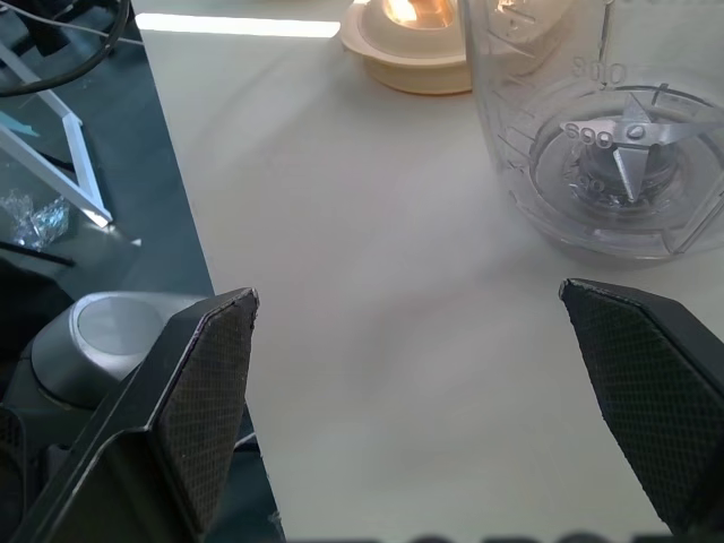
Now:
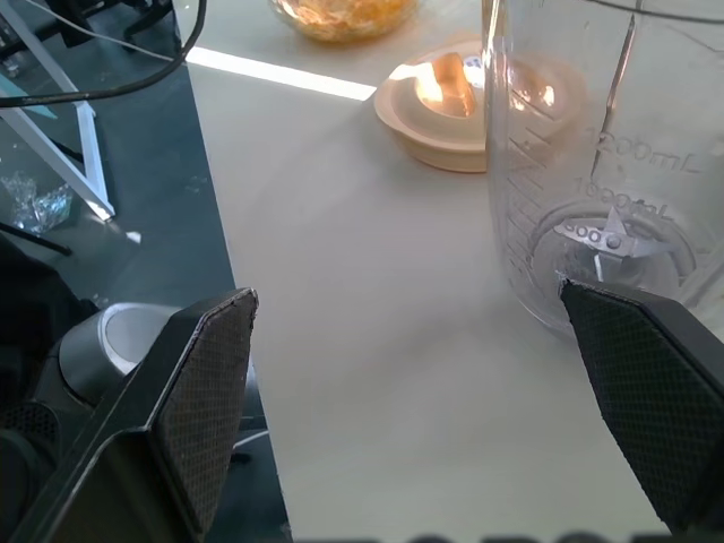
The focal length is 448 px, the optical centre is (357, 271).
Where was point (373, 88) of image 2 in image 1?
[340, 23]
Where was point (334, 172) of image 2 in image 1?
[302, 116]
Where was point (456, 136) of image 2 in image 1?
[434, 51]
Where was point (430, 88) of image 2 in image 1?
[401, 9]
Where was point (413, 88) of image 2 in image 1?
[381, 9]
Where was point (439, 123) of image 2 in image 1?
[413, 39]
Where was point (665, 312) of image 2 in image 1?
on the gripper
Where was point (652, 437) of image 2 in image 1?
on the gripper
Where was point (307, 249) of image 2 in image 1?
[277, 201]
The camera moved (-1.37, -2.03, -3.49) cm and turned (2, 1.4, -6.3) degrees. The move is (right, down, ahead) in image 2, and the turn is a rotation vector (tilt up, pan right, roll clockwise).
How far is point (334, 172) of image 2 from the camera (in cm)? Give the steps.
Same point in image 1: (302, 116)
Lens distortion: small
Without the rotation = (302, 116) rotated by (-2, -1.4, 6.3) degrees = (308, 127)
Shift in y = 127 - 172 = -45 px
Pixels from centre = 127 - 271 = -144 px
Depth = (focal length * move down - pixels from centre * move ahead) / shift = (448 * (-2.03) - (-144) * (-3.49)) / (-45) = (-909.44 - 502.56) / (-45) = -1412 / (-45) = 31.4 cm
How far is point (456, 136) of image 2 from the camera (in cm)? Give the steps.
Same point in image 1: (434, 51)
Lens distortion: small
Without the rotation = (434, 51) rotated by (-2, -1.4, 6.3) degrees = (444, 80)
Shift in y = 80 - 136 = -56 px
Pixels from centre = 80 - 271 = -191 px
Depth = (focal length * move down - pixels from centre * move ahead) / shift = (448 * (-2.03) - (-191) * (-3.49)) / (-56) = (-909.44 - 666.59) / (-56) = -1576.03 / (-56) = 28.1 cm
